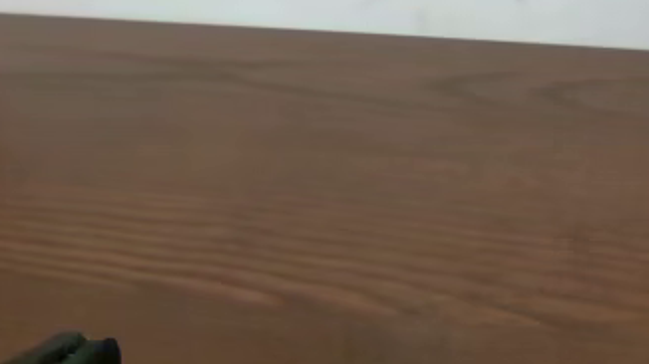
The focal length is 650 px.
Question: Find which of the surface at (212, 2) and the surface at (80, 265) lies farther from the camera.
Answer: The surface at (212, 2)

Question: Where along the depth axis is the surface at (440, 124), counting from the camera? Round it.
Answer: Approx. 47 cm

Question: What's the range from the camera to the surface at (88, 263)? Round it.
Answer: Approx. 38 cm

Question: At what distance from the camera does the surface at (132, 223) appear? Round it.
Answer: Approx. 40 cm

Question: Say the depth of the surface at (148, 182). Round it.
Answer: Approx. 43 cm

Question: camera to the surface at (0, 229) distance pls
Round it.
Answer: Approx. 40 cm

